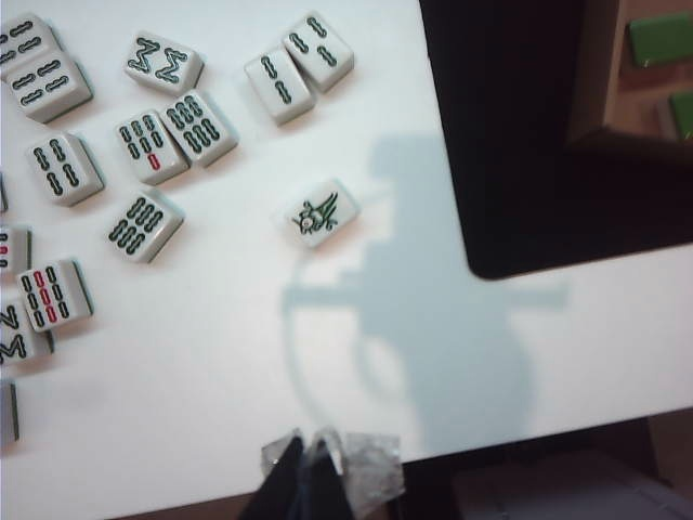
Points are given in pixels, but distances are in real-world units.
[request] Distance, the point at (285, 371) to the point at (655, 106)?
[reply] 330 mm
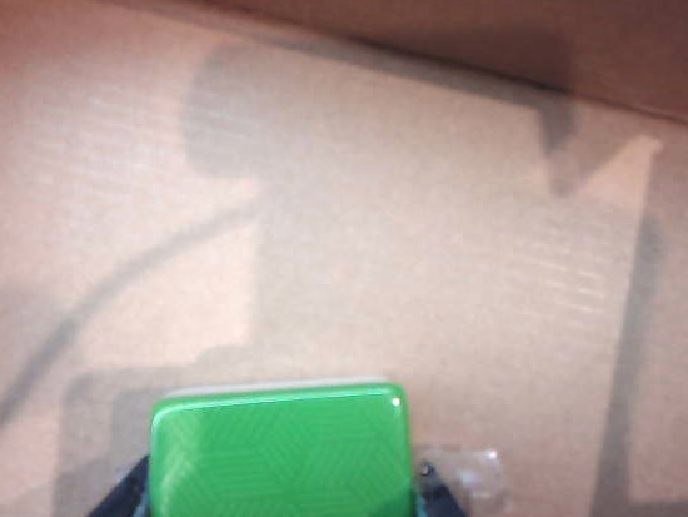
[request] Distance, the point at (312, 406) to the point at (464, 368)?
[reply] 44 mm
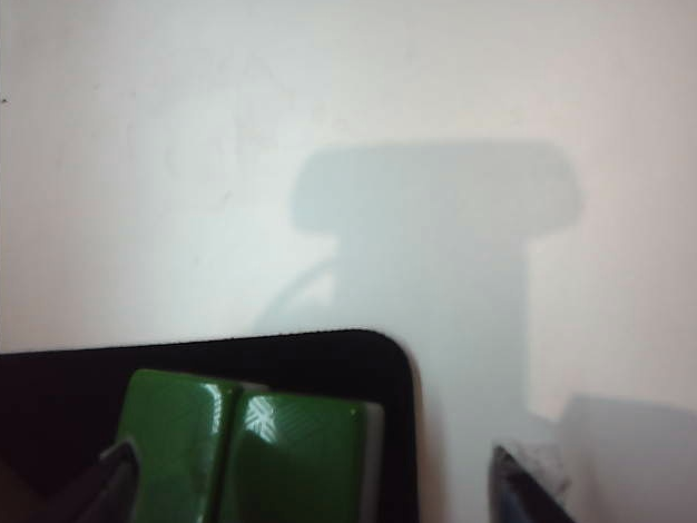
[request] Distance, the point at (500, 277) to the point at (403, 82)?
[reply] 71 mm
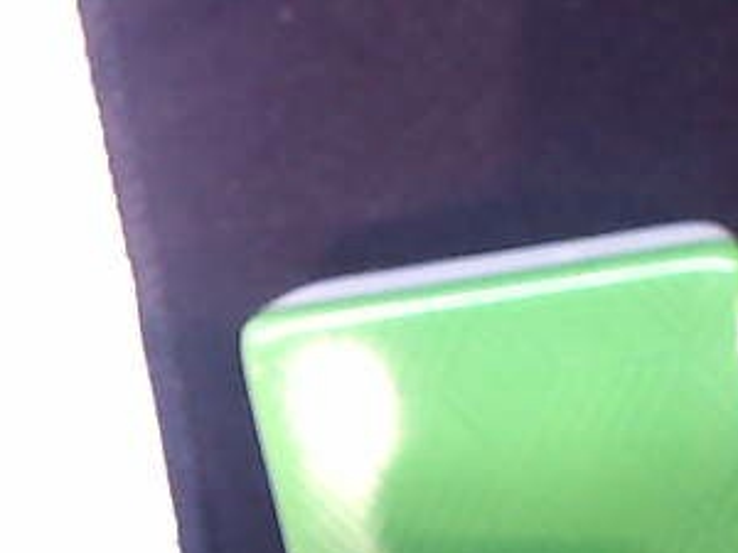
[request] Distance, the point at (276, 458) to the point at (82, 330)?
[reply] 36 mm
